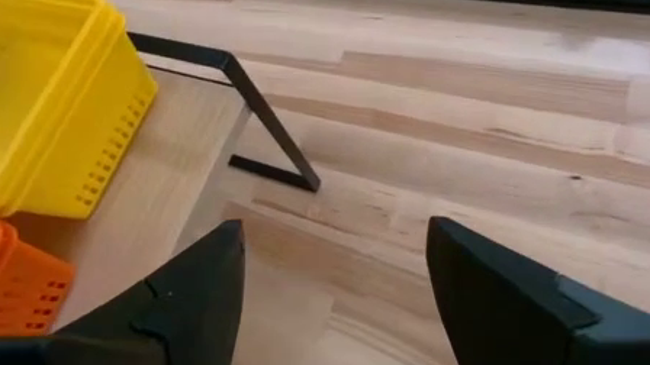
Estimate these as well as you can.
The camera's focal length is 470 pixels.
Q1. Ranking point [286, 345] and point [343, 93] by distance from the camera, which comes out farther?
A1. point [343, 93]

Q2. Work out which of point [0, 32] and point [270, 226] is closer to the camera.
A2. point [0, 32]

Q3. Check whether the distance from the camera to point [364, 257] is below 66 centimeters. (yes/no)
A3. yes

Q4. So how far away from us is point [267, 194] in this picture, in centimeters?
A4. around 40.8 centimeters

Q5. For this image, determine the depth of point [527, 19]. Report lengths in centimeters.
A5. around 39.7 centimeters

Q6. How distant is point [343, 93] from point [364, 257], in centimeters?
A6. around 14.9 centimeters

